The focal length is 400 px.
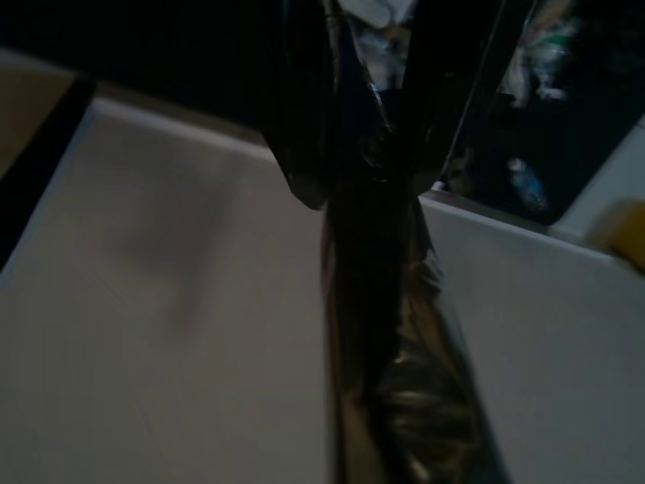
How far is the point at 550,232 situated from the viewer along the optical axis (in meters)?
0.98

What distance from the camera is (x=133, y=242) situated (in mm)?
371

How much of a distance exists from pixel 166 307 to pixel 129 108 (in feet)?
1.22

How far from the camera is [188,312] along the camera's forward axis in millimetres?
331

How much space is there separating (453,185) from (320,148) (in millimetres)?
826

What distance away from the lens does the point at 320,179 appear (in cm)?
8.2

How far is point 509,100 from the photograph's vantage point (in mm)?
774

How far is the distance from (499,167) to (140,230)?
2.506ft

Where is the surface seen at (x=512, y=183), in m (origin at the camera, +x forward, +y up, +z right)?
(0.892, 0.143, 0.431)

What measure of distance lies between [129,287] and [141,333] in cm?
4.9

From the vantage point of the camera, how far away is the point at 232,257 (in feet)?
1.33

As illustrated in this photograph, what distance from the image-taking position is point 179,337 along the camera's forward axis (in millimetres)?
309

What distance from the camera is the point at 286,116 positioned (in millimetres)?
73

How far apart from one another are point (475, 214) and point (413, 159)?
0.81m

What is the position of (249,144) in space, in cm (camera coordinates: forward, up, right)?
(62.4, 16.0, -11.2)

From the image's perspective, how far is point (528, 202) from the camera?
920 mm

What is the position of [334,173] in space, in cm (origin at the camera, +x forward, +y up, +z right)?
(7.8, 1.4, 0.3)
